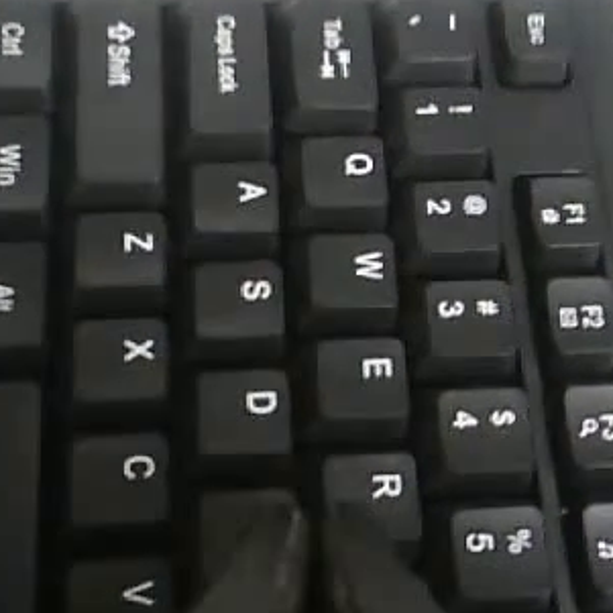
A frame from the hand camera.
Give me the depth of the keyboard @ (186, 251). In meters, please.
0.167
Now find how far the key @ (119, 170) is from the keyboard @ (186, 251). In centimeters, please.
1.8
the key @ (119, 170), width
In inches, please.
0.6
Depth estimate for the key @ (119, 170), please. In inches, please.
6.6
